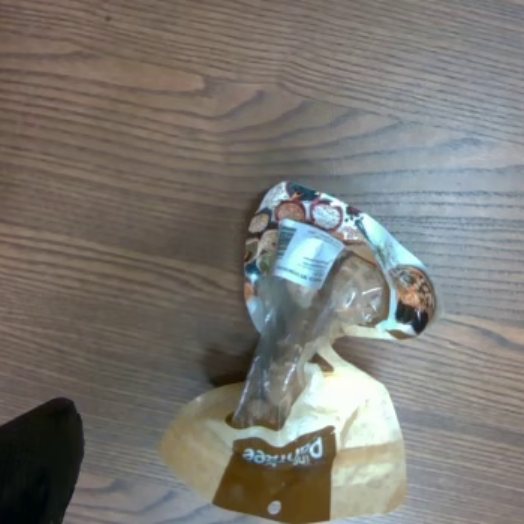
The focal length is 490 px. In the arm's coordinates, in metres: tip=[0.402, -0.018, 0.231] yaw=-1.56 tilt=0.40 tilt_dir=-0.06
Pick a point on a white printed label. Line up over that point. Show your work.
White printed label: pixel (307, 252)
Going straight down, the gripper lands at: (319, 295)
Gap right in the picture ~ -0.008 m
Gap up in the picture ~ 0.025 m
Picture right, in the arm's axes = (cos(yaw), sin(yaw)) = (cos(-1.56), sin(-1.56)) = (0.011, -1.000)
Picture up, in the arm's axes = (-sin(yaw), cos(yaw)) = (1.000, 0.011)
Move = gap right * picture right + gap up * picture up = -0.008 * (0.011, -1.000) + 0.025 * (1.000, 0.011) = (0.025, 0.008) m
Target = tip + move = (0.402, -0.018) + (0.025, 0.008) = (0.427, -0.010) m
Distance to move = sqrt(0.025**2 + 0.008**2) = 0.026 m
Already lined up (within 0.02 m)? 0.026 >= 0.02, so no
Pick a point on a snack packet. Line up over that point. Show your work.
Snack packet: pixel (285, 442)
Going straight down, the gripper lands at: (319, 295)
Gap right in the picture ~ -0.020 m
Gap up in the picture ~ -0.089 m
Picture right, in the arm's axes = (cos(yaw), sin(yaw)) = (cos(-1.56), sin(-1.56)) = (0.011, -1.000)
Picture up, in the arm's axes = (-sin(yaw), cos(yaw)) = (1.000, 0.011)
Move = gap right * picture right + gap up * picture up = -0.020 * (0.011, -1.000) + (-0.089) * (1.000, 0.011) = (-0.089, 0.019) m
Target = tip + move = (0.402, -0.018) + (-0.089, 0.019) = (0.313, 0.001) m
Distance to move = sqrt((-0.089)**2 + 0.019**2) = 0.091 m
Already lined up (within 0.02 m)? 0.091 >= 0.02, so no
